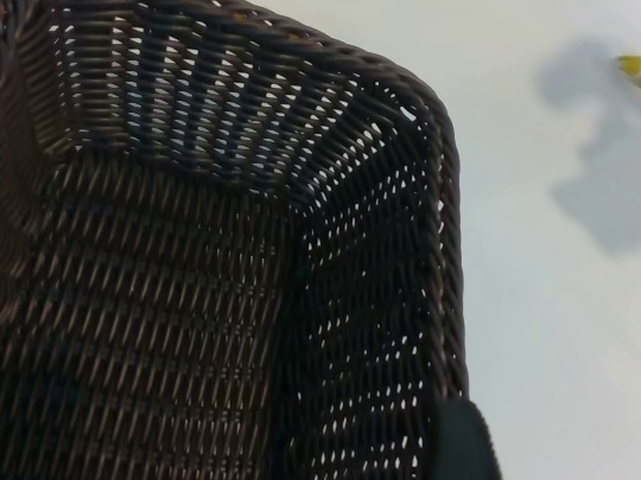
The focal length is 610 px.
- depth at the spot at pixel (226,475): 297 millimeters
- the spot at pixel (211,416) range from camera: 304 millimeters
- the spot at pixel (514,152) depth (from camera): 466 millimeters
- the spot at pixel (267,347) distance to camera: 329 millimeters
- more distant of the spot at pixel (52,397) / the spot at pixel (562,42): The spot at pixel (562,42)
